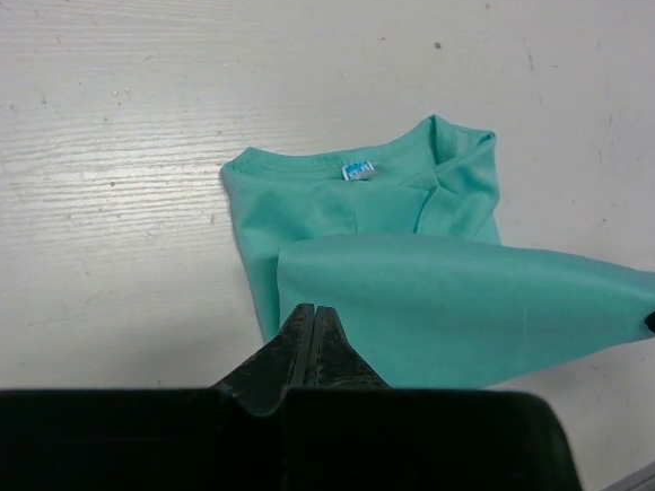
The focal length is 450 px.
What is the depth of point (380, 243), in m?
0.28
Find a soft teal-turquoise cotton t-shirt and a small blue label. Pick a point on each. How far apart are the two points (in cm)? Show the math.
Soft teal-turquoise cotton t-shirt: pixel (443, 307), depth ≈ 27.6 cm
Small blue label: pixel (357, 172), depth ≈ 35.0 cm
Offset across the image ≈ 11.1 cm
Depth offset = 35.0 - 27.6 = 7.4 cm
Straight-line distance = sqrt(offset across the image^2 + depth offset^2) = sqrt(11.1^2 + 7.4^2) = 13.3 cm
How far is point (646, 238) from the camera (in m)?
0.51
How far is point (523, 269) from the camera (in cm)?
26.3
